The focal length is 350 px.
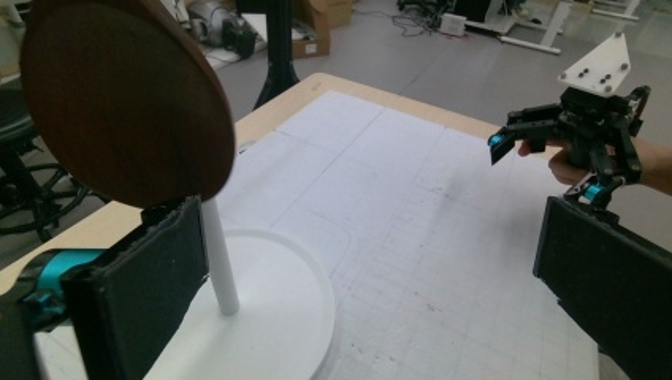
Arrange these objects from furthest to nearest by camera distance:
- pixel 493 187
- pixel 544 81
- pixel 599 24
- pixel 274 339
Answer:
pixel 599 24, pixel 544 81, pixel 493 187, pixel 274 339

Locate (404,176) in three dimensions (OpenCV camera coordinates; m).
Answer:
(0.105, -0.021, 0.529)

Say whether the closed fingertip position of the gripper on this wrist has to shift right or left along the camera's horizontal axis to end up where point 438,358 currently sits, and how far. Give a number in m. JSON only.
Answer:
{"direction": "right", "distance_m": 0.087}

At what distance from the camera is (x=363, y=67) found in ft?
7.918

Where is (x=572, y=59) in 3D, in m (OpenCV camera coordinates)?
(2.027, -1.123, 2.920)

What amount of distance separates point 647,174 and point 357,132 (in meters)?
0.401

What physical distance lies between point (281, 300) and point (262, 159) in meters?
0.250

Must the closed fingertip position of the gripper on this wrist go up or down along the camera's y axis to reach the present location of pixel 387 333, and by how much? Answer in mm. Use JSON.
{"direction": "down", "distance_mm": 134}

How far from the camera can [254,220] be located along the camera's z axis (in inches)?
17.19

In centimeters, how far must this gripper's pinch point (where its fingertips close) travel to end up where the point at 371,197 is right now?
37.7

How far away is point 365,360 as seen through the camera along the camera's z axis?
31.9 cm

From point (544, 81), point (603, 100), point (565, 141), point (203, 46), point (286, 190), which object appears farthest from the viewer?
point (544, 81)

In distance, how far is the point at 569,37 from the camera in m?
3.436

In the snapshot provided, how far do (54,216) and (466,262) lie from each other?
1.191 meters

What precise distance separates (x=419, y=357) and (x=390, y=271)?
0.097 m

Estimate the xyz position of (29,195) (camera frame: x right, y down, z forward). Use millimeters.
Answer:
(-965, 17, 1072)

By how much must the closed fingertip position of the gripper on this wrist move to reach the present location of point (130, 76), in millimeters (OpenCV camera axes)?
(-96, -55, 30)

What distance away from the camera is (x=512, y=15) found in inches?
142.11

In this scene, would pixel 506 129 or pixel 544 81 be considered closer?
pixel 506 129

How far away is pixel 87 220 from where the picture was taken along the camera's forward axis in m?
0.433

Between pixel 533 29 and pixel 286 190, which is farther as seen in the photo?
pixel 533 29

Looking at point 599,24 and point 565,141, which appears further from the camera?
point 599,24

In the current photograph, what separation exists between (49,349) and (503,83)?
2.696m

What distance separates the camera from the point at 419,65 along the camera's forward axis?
2512mm

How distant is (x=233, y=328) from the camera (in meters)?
0.322

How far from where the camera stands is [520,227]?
18.43 inches

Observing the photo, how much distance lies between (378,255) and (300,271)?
0.097 m
